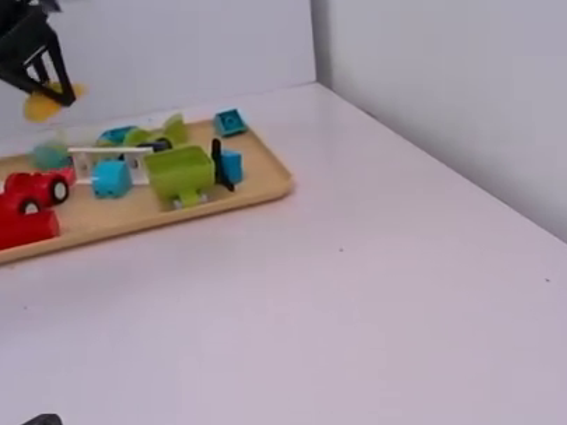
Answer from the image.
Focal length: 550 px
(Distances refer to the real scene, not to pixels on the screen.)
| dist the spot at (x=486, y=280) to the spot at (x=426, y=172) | 212mm |
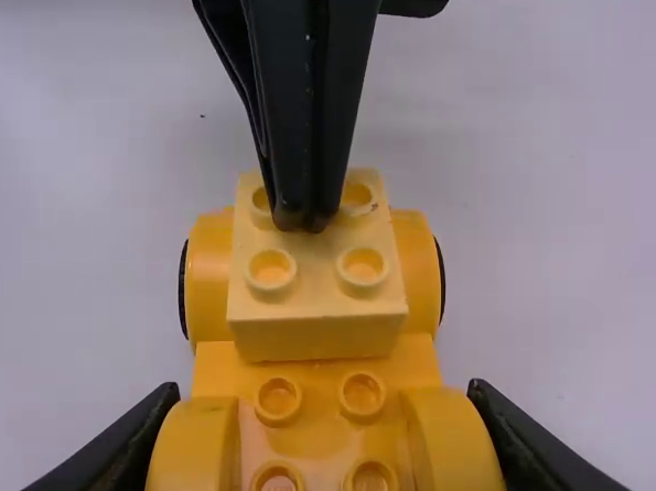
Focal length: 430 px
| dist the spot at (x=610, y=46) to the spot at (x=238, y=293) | 253mm |
